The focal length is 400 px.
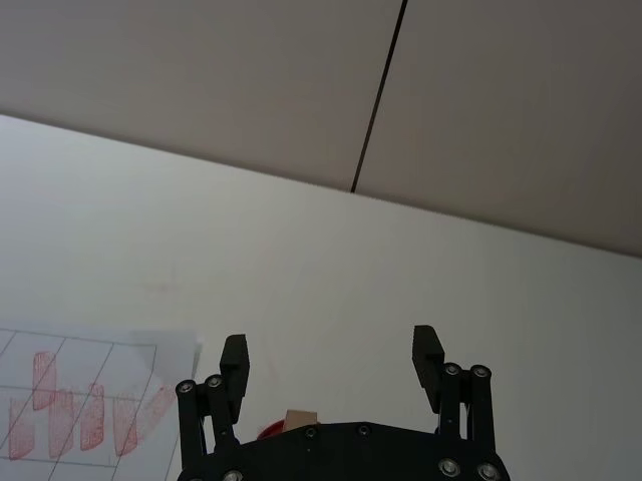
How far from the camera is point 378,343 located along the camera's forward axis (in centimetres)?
30.9

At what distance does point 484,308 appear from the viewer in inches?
13.83

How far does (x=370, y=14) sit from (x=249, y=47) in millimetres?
115

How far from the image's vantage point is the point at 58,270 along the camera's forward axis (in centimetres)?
30.5

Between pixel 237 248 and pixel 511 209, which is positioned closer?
pixel 237 248

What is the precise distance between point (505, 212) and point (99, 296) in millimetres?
414

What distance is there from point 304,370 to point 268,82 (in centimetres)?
27.3

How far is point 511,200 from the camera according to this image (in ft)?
1.434

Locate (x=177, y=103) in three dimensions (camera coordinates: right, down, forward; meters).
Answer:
(-0.151, -0.147, 0.420)

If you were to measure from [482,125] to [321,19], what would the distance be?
180 mm

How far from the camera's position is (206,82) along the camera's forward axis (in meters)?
0.398

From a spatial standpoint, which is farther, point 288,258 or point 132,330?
point 288,258

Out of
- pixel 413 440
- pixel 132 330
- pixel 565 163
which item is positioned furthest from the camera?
pixel 565 163

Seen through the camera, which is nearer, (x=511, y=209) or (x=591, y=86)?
(x=591, y=86)

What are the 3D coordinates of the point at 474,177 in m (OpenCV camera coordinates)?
(0.168, -0.068, 0.424)

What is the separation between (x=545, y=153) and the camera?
0.390 meters

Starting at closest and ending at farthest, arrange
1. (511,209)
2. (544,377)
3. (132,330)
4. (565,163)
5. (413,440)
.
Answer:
(413,440) < (132,330) < (544,377) < (565,163) < (511,209)

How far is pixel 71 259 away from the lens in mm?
314

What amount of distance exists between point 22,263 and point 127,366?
0.128 meters

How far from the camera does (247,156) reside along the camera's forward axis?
1.477ft

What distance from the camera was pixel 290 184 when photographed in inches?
16.33

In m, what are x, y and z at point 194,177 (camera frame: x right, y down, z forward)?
(-0.126, -0.064, 0.399)

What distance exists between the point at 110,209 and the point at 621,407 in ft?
1.508
